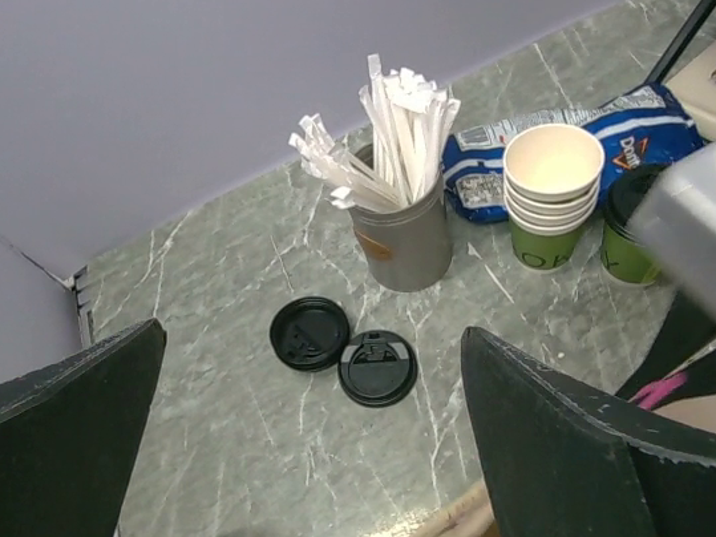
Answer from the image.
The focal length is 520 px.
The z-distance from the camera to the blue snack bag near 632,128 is 0.61 metres.
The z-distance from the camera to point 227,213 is 0.77 metres.
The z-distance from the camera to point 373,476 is 0.53 metres.
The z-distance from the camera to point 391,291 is 0.64 metres.
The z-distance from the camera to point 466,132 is 0.70 metres.
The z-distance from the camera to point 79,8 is 0.52 metres.
